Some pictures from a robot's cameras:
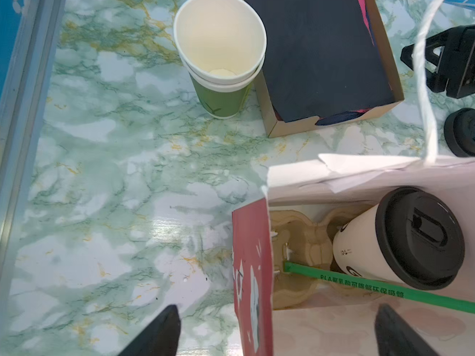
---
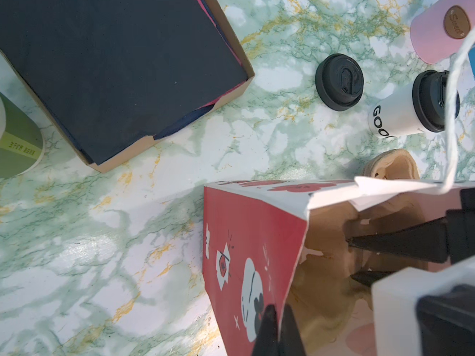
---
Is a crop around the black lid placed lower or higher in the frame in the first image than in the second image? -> lower
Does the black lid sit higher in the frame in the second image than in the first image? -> yes
